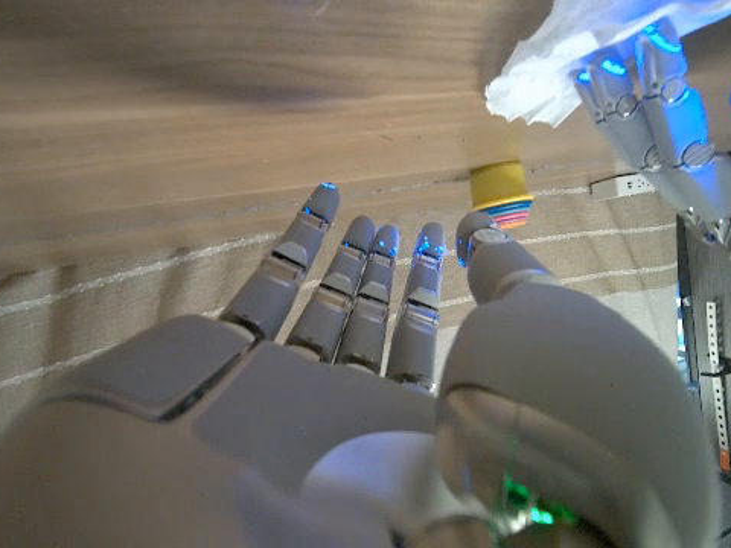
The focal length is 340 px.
Q1. What is the depth value of pixel [279, 410]? A rough figure will do.
A1. roughly 6 cm

Q2. What is the depth value of pixel [370, 489]? A rough figure will do.
A2. roughly 5 cm

Q3. What is the depth value of pixel [530, 160]? A rough figure will do.
A3. roughly 38 cm

Q4. What is the depth value of pixel [612, 426]? A rough figure will do.
A4. roughly 5 cm

